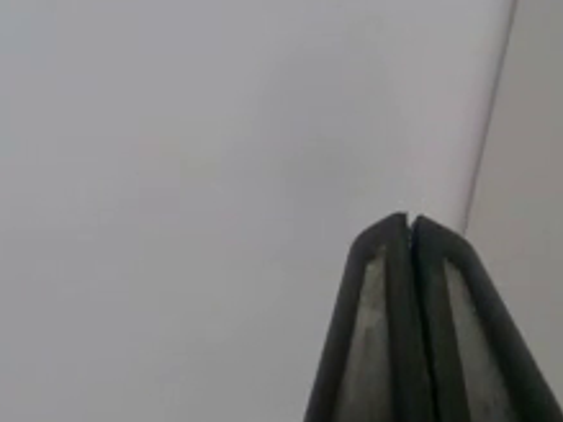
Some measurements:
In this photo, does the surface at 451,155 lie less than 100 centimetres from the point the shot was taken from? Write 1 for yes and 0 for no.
1
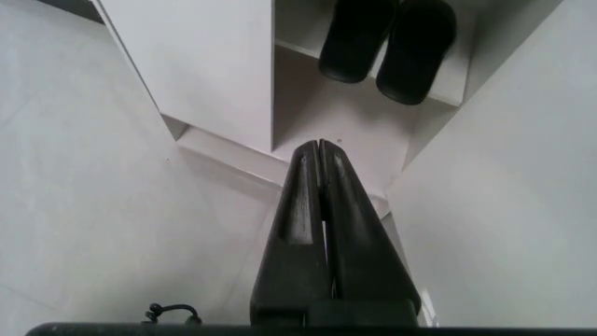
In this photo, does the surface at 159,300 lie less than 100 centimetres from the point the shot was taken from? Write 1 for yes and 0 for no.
1
